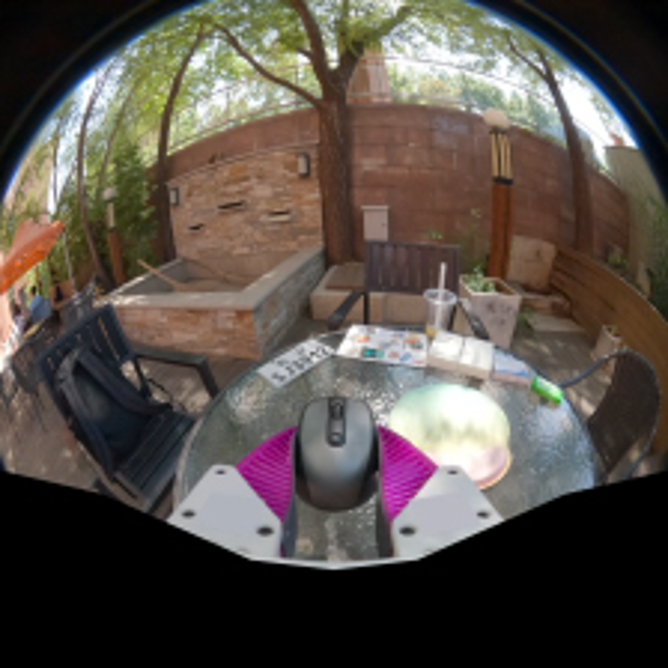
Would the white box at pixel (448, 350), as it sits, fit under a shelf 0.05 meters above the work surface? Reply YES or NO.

YES

